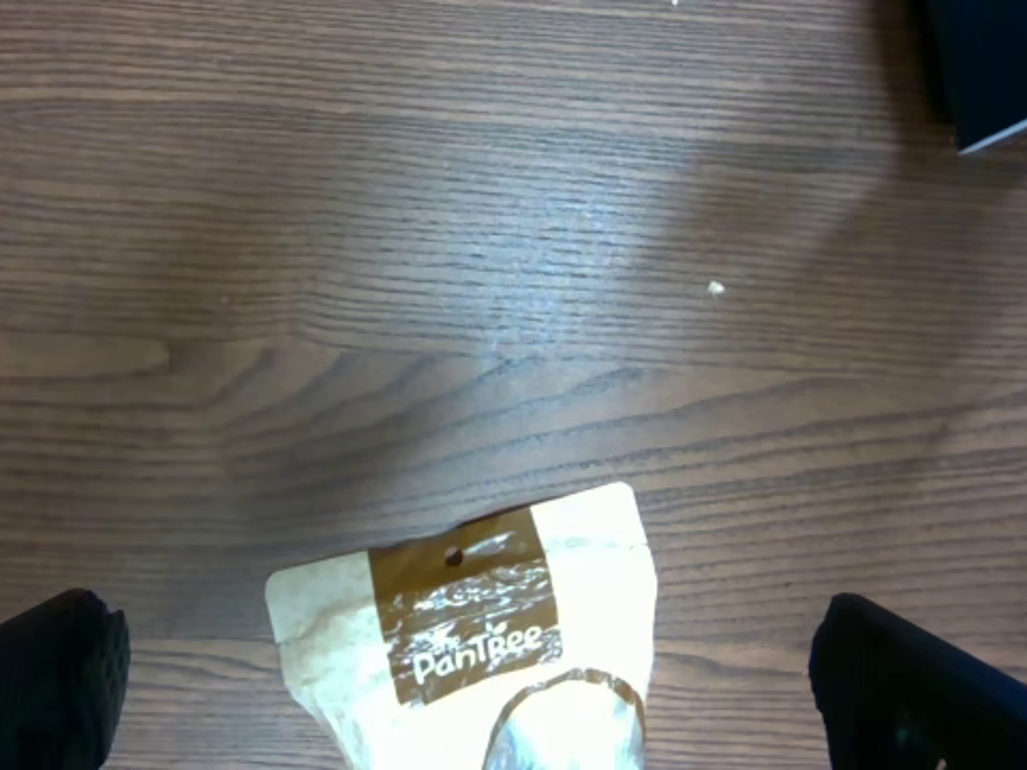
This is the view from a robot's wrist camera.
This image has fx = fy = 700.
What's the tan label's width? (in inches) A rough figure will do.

3 in.

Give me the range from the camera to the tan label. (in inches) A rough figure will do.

11 in.

